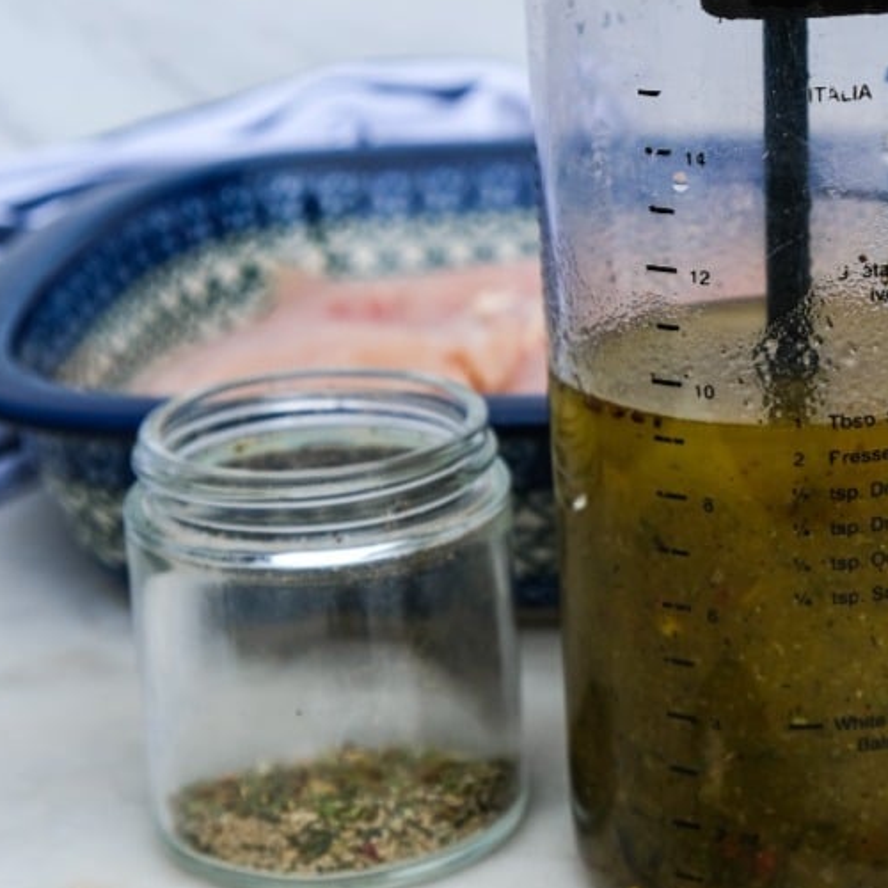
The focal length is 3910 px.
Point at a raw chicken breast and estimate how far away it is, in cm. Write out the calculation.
Pixel: (380, 333)
Endpoints: (134, 377), (544, 318)
Span in pixels = √((544 - 134)² + (377 - 318)²) = 414 px
Real span ≈ 9.4 cm
Distance = focal length · real span / span in pixels = 3910 · 9.4 / 414 = 88.8 cm
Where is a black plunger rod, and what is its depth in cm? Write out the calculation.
Pixel: (787, 189)
Endpoints: (784, 15), (787, 370)
Span in pixels = √((787 - 784)² + (370 - 15)²) = 355 px
Real span ≈ 5.5 cm
Distance = focal length · real span / span in pixels = 3910 · 5.5 / 355 = 60.6 cm
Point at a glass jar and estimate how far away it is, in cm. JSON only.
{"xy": [325, 629], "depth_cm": 68.0}
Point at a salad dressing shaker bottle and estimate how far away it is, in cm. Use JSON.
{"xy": [792, 260], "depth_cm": 60.9}
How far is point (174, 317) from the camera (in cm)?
91.8
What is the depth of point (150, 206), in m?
0.915
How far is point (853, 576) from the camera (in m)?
0.616
